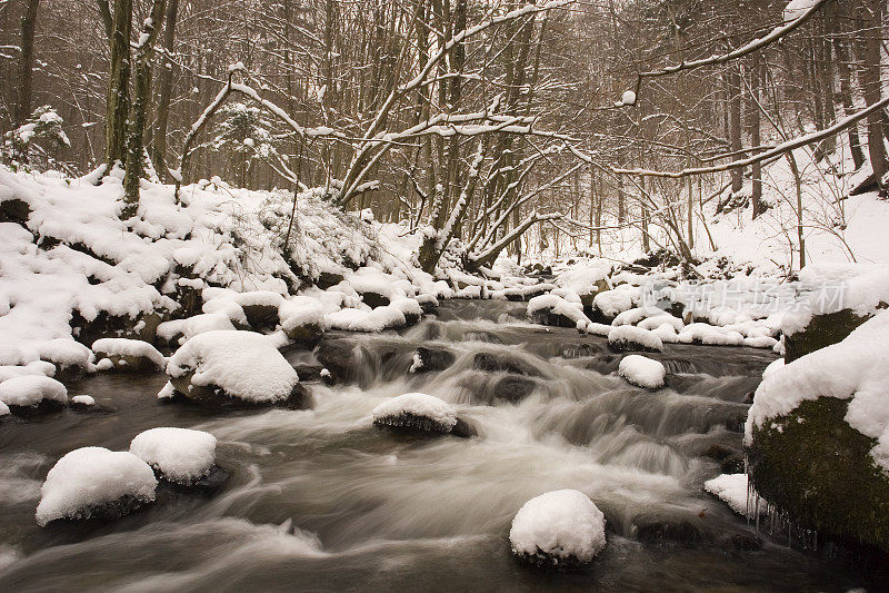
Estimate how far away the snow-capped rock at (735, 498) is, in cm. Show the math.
Edges: (715, 477), (765, 513)
Actual size ≈ 37.8 cm
Size in the image = sqrt((765 - 715)^2 + (513 - 477)^2) = 62 px
Focal length ≈ 500 px
Depth = focal length * actual size / size in the image = 500 * 37.8 / 62 = 304.8 cm
